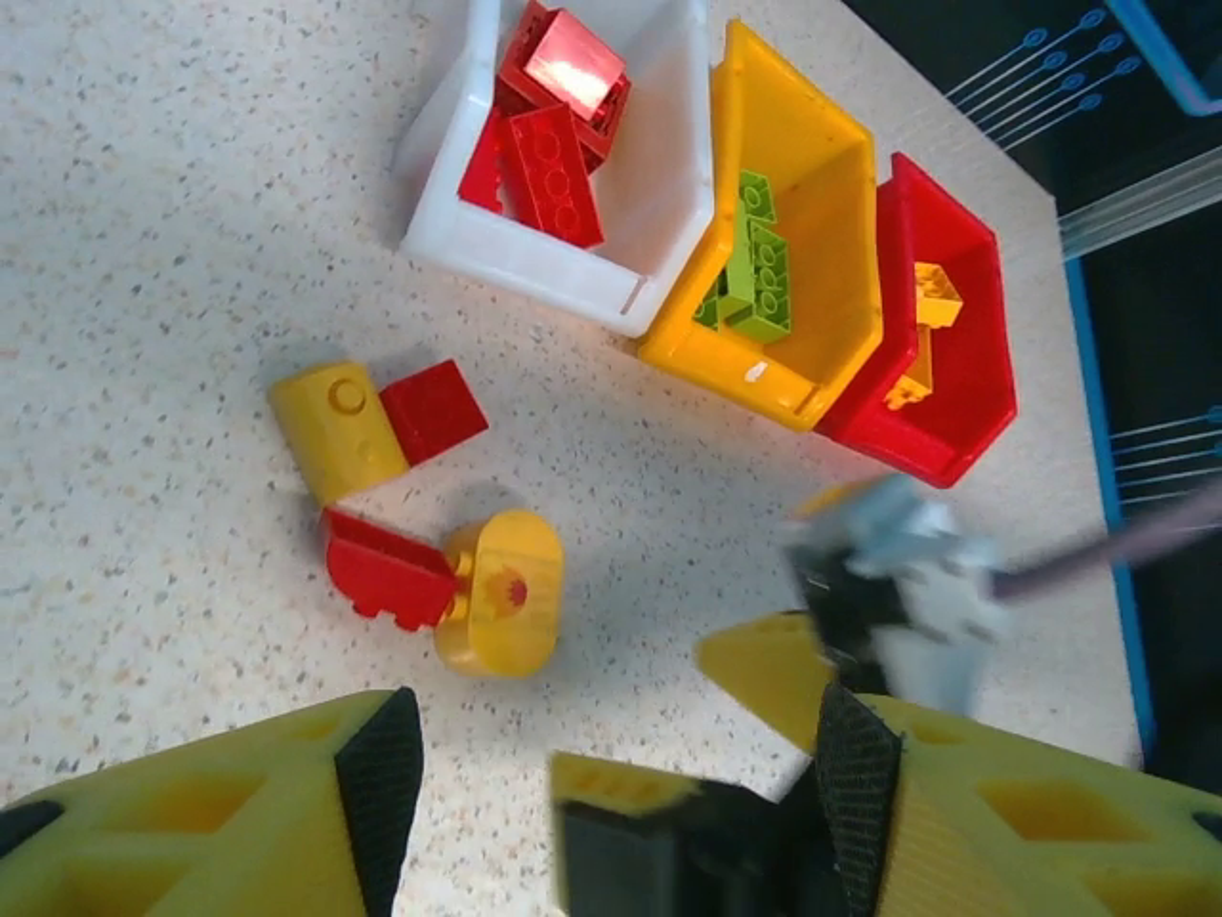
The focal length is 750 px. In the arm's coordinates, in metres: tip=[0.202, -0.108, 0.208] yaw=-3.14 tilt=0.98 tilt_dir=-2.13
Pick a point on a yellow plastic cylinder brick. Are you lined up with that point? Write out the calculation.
Yellow plastic cylinder brick: pixel (333, 419)
Spot straight below the gripper: (246, 701)
Offset right in the picture: about 0.008 m
Offset up in the picture: about 0.094 m
Picture right, in the arm's axes = (cos(yaw), sin(yaw)) = (cos(-3.14), sin(-3.14)) = (-1.000, -0.002)
Picture up, in the arm's axes = (-sin(yaw), cos(yaw)) = (0.002, -1.000)
Move = offset right * picture right + offset up * picture up = 0.008 * (-1.000, -0.002) + 0.094 * (0.002, -1.000) = (-0.008, -0.094) m
Target = tip + move = (0.202, -0.108) + (-0.008, -0.094) = (0.194, -0.202) m
Distance to move = sqrt((-0.008)^2 + (-0.094)^2) = 0.094 m
Lined up (within 0.02 m)? 0.094 >= 0.02, so no
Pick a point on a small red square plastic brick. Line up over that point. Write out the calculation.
Small red square plastic brick: pixel (430, 405)
Spot straight below the gripper: (246, 701)
Offset right in the picture: about 0.045 m
Offset up in the picture: about 0.110 m
Picture right, in the arm's axes = (cos(yaw), sin(yaw)) = (cos(-3.14), sin(-3.14)) = (-1.000, -0.002)
Picture up, in the arm's axes = (-sin(yaw), cos(yaw)) = (0.002, -1.000)
Move = offset right * picture right + offset up * picture up = 0.045 * (-1.000, -0.002) + 0.110 * (0.002, -1.000) = (-0.045, -0.110) m
Target = tip + move = (0.202, -0.108) + (-0.045, -0.110) = (0.157, -0.218) m
Distance to move = sqrt((-0.045)^2 + (-0.110)^2) = 0.119 m
Lined up before moving (within 0.02 m)? 0.119 >= 0.02, so no
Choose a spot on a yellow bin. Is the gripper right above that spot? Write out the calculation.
Yellow bin: pixel (778, 128)
Spot straight below the gripper: (246, 701)
Offset right in the picture: about 0.227 m
Offset up in the picture: about 0.317 m
Picture right, in the arm's axes = (cos(yaw), sin(yaw)) = (cos(-3.14), sin(-3.14)) = (-1.000, -0.002)
Picture up, in the arm's axes = (-sin(yaw), cos(yaw)) = (0.002, -1.000)
Move = offset right * picture right + offset up * picture up = 0.227 * (-1.000, -0.002) + 0.317 * (0.002, -1.000) = (-0.226, -0.317) m
Target = tip + move = (0.202, -0.108) + (-0.226, -0.317) = (-0.024, -0.425) m
Distance to move = sqrt((-0.226)^2 + (-0.317)^2) = 0.389 m
Lined up (within 0.02 m)? 0.389 >= 0.02, so no
